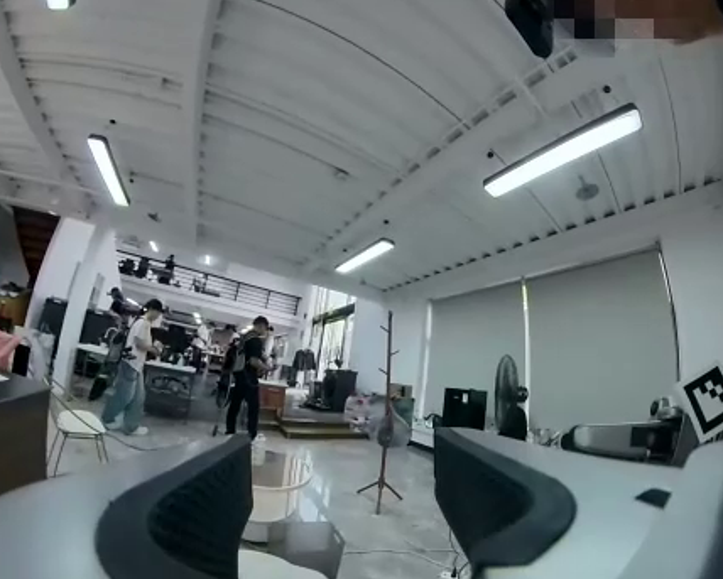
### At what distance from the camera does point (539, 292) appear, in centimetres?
303.7 cm.

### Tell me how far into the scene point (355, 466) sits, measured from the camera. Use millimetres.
2560 mm.

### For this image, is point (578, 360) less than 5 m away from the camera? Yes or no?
Yes.

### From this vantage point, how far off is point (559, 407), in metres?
2.371 m.

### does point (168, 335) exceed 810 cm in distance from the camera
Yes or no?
No.

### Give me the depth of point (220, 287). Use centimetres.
446.1 cm.

